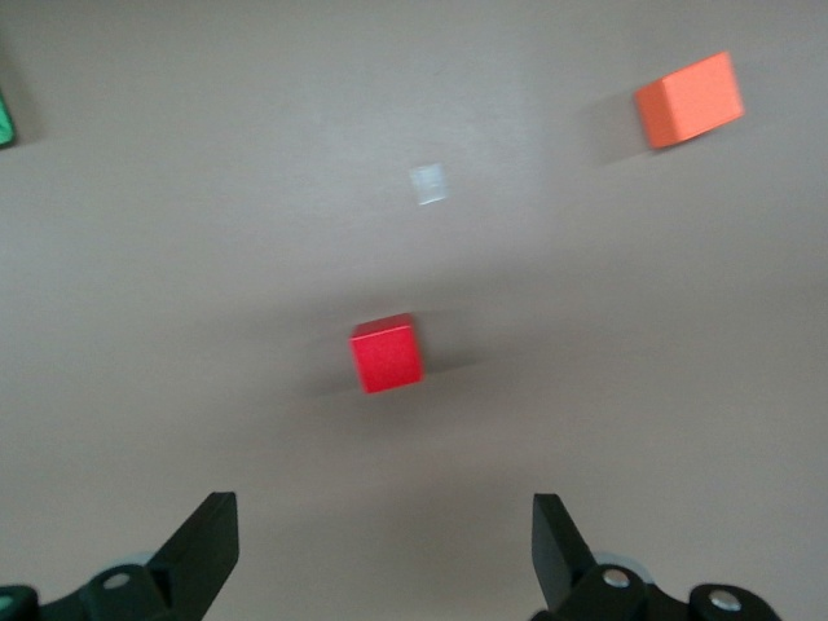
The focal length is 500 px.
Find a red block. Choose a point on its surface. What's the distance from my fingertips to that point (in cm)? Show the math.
Where the fingertips would meet: at (386, 505), depth ~ 16.4 cm
Red block: at (383, 343), depth ~ 40.0 cm
Forward = object depth - fingertip depth = 40.0 - 16.4 = 23.6 cm
Right of the fingertips ~ -1.7 cm
Down from the fingertips ~ -4.0 cm
Straight-line distance = sqrt(forward**2 + right**2 + down**2) = sqrt(23.6**2 + (-1.7)**2 + (-4.0)**2) = 24.0 cm
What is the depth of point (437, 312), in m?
0.444
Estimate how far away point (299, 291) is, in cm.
43.6
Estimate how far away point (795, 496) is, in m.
0.492
